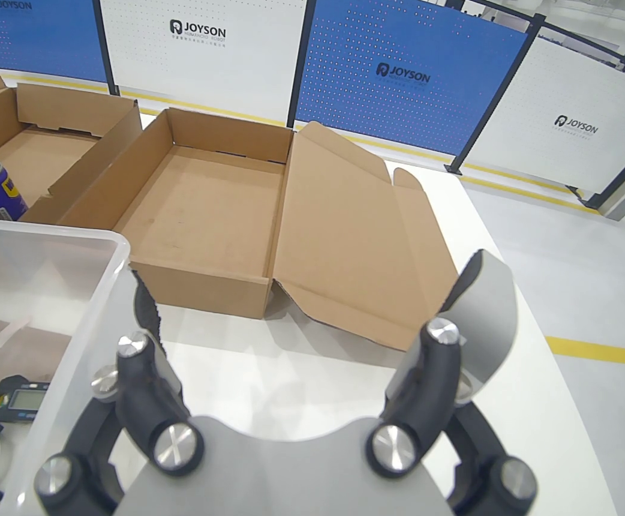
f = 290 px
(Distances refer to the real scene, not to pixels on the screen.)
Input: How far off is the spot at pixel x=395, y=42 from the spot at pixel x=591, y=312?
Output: Best guess: 6.7 ft.
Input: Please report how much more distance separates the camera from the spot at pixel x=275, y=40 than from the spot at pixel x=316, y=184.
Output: Something like 5.0 ft.
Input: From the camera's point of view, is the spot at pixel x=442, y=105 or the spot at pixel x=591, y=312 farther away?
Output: That's the spot at pixel x=442, y=105.
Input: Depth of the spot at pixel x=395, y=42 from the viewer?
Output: Looks like 6.3 ft.
